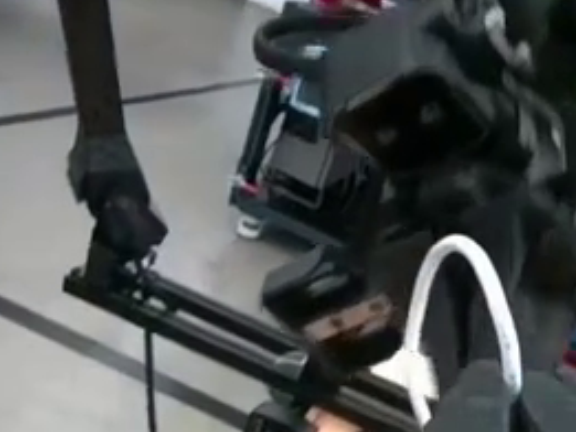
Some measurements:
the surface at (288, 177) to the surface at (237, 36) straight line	302.4 cm.
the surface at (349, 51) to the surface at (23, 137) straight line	299.3 cm.
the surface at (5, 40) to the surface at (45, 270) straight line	218.8 cm.
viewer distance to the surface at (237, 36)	552.4 cm.
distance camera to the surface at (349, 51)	23.7 cm.
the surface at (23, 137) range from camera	304.7 cm.
